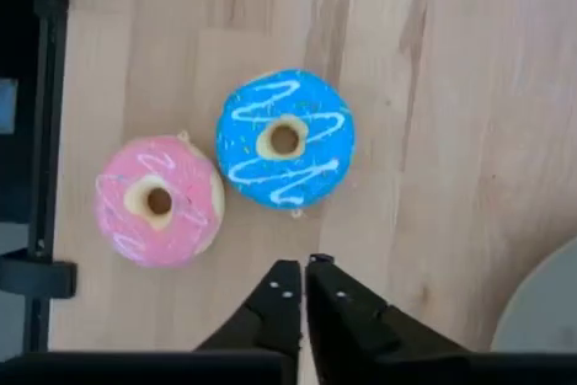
If the arm on the image's left takes whichever of the two is further left, which does it take, the blue-iced donut at (287,172) or the pink-iced donut at (160,197)? Format: JSON
Answer: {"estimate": "the pink-iced donut"}
In a horizontally flipped copy of this photo, which side would the pink-iced donut at (160,197) be on compared with the blue-iced donut at (287,172), left or right? Format: JSON
Answer: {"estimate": "right"}
